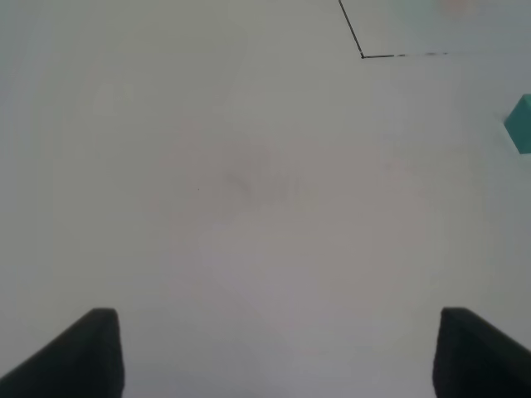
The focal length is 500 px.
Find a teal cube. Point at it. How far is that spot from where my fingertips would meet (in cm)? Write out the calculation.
Where the fingertips would meet: at (283, 324), depth ≈ 12.4 cm
Teal cube: at (517, 123), depth ≈ 46.7 cm
Ahead = object depth − fingertip depth = 46.7 − 12.4 = 34.3 cm
Right of the fingertips ≈ 22.4 cm
Down from the fingertips ≈ -10.2 cm
Total distance = √(ahead² + right² + down²) = √(34.3² + 22.4² + (-10.2)²) = 42.2 cm
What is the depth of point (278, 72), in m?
0.500
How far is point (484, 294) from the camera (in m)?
0.381
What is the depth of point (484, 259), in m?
0.399
